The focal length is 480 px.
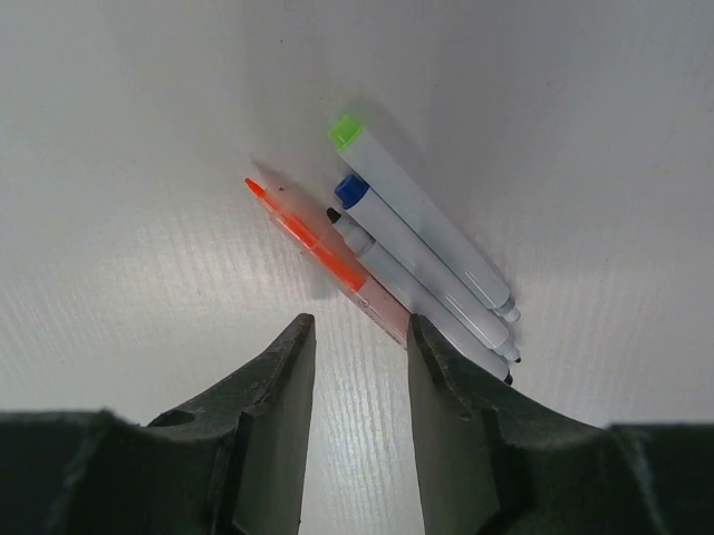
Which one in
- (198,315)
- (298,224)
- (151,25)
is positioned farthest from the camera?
(198,315)

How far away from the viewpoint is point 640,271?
144 millimetres

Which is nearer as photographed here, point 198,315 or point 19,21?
point 19,21

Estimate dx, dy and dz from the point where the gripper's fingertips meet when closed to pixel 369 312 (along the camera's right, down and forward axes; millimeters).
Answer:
(3, -2, 8)

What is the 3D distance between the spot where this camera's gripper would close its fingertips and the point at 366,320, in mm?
11

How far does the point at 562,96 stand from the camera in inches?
4.73

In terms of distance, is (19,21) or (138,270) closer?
(19,21)

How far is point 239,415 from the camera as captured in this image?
75 millimetres

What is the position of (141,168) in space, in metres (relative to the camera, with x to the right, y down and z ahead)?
(-0.062, -0.028, 0.138)

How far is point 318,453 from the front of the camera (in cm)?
19.7

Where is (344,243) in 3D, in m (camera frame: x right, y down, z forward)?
(-0.004, -0.007, 0.145)

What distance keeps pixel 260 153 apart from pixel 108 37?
46mm

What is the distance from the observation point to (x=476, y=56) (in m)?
0.117

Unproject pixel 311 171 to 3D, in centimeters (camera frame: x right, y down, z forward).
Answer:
(-1.3, -2.7, 13.5)

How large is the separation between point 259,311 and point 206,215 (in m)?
0.037

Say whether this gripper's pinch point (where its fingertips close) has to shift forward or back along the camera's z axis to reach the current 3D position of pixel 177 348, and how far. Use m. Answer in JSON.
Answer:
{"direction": "forward", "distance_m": 0.023}

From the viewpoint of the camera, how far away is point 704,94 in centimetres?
11.7

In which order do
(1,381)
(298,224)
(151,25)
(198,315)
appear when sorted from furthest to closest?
1. (1,381)
2. (198,315)
3. (298,224)
4. (151,25)

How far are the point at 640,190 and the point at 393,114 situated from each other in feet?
0.237

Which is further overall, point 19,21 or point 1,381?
point 1,381

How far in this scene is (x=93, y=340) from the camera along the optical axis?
0.173 metres

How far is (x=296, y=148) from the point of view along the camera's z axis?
13.2cm

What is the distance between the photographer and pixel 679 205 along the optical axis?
133 mm

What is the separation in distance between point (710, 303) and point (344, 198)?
120 millimetres

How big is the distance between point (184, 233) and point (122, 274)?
0.094 ft

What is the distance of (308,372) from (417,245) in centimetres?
4.7

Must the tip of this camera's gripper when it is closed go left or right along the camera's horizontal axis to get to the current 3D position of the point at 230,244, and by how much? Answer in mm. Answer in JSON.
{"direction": "left", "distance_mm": 40}
